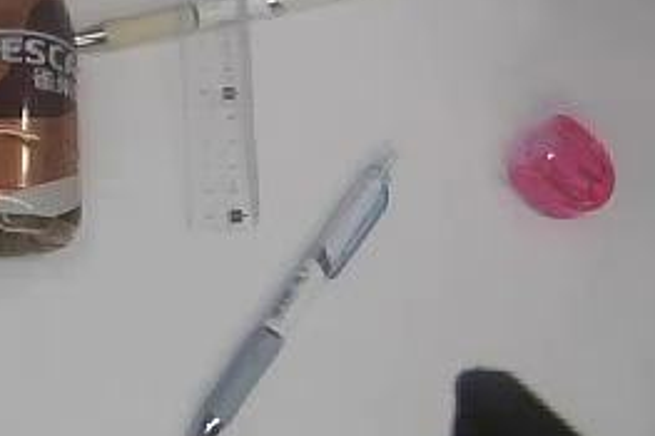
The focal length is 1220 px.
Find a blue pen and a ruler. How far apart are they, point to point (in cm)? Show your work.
Blue pen: at (359, 210), depth ≈ 48.8 cm
Ruler: at (220, 123), depth ≈ 48.9 cm
Difference across the image ≈ 6.6 cm
Depth difference = 48.9 - 48.8 = 0.1 cm
Distance = √(difference across the image² + depth difference²) = √(6.6² + 0.1²) = 6.6 cm
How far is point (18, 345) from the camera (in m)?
0.45
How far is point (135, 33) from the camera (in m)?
0.49
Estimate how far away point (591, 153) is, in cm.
51.0
